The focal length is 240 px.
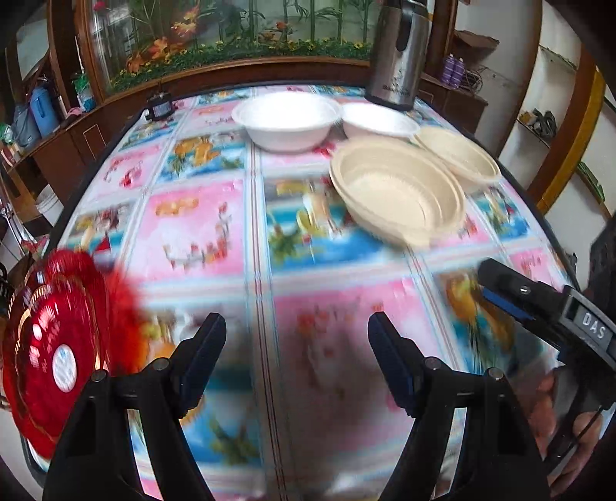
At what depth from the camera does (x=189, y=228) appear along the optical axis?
0.728ft

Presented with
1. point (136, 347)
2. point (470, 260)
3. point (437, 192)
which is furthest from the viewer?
point (437, 192)

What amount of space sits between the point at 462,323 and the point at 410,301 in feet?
0.188

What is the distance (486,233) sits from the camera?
22.9cm

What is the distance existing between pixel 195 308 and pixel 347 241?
0.478 feet

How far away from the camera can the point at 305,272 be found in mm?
196

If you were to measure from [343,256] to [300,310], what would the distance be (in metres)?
0.063

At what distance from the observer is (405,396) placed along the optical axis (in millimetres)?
64

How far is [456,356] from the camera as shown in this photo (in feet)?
0.484

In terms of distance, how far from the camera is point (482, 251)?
0.212 metres

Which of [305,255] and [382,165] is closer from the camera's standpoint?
[305,255]

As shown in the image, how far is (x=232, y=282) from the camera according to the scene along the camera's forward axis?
189mm

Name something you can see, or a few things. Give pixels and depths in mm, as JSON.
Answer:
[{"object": "table", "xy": [200, 231], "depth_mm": 219}]

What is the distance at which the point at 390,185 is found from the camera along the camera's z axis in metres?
0.264

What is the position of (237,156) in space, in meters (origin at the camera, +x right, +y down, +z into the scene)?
(-0.079, -0.129, 0.295)

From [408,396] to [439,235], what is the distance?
0.477 ft

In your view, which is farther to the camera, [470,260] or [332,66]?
[332,66]

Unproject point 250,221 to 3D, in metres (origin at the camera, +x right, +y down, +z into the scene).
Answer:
(-0.044, -0.030, 0.228)
